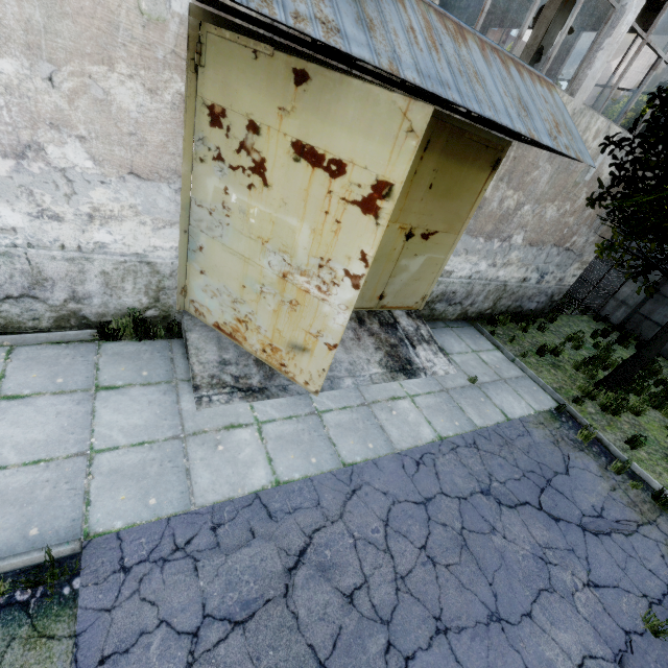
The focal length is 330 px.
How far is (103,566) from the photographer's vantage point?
3154 millimetres

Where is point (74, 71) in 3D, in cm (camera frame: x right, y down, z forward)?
(-273, -276, 351)

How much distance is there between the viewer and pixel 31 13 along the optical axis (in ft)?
10.4

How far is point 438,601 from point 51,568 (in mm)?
3880

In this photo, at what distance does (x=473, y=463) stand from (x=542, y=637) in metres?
2.18

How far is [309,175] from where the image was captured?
3.75 m

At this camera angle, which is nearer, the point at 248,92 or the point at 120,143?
the point at 248,92

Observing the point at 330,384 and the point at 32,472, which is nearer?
the point at 32,472

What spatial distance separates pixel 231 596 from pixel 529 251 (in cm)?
983

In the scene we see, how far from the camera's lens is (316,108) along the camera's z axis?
3.43 m

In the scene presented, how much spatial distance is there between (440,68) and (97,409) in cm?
593

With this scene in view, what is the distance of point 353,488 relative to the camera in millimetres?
4555

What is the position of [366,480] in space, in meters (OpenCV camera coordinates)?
(0.46, 2.07, 4.72)

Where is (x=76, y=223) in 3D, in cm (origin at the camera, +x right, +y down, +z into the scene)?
(-337, -144, 437)

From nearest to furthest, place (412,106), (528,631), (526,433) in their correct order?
1. (412,106)
2. (528,631)
3. (526,433)

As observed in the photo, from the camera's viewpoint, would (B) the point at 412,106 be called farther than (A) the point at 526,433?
No

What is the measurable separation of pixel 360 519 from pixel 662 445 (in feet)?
26.8

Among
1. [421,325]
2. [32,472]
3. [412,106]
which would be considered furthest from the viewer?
[421,325]

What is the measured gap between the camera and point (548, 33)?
28.8 ft

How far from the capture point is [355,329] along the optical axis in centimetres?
721

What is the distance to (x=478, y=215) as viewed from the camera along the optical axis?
7371mm

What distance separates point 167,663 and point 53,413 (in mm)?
3037

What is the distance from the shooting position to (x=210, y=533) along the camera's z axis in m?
3.63
